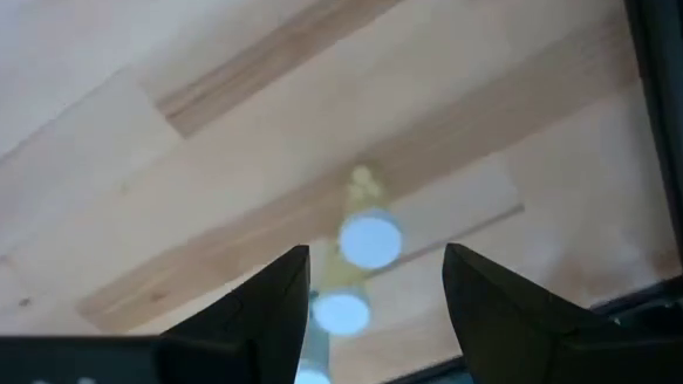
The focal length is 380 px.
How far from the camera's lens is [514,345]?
6.8 cm

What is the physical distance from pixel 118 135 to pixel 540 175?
0.23 meters

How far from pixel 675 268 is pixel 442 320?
0.16m

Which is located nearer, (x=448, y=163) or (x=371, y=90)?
(x=371, y=90)

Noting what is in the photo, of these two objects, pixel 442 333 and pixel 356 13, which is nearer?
pixel 356 13

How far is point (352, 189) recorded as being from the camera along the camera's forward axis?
8.70 inches

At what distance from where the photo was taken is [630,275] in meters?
0.26

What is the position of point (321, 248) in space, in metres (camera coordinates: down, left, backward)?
(0.036, 0.012, -0.242)

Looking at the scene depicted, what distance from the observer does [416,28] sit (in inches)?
7.08

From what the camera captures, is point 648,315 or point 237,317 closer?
point 237,317

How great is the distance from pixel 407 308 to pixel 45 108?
0.812 ft

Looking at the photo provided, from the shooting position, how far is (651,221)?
0.23 metres

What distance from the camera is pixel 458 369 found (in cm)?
29.3

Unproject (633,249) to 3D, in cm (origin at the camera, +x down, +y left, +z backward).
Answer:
(3.8, -19.2, -24.6)

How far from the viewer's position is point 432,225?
0.770 ft

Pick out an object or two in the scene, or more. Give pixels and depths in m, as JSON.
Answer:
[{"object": "yellow-tinted bottle", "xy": [369, 234], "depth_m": 0.166}]

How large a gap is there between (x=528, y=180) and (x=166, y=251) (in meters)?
0.23

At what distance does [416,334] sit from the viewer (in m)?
0.28
